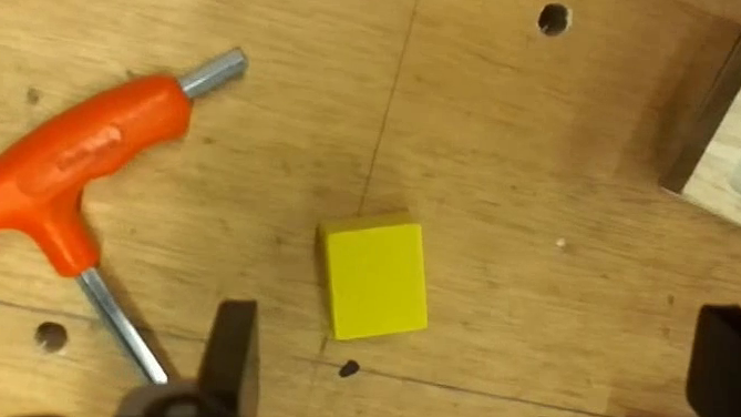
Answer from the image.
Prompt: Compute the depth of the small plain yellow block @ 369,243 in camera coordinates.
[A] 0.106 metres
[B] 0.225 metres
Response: B

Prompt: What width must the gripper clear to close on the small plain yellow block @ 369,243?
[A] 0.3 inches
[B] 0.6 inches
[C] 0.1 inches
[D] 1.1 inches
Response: D

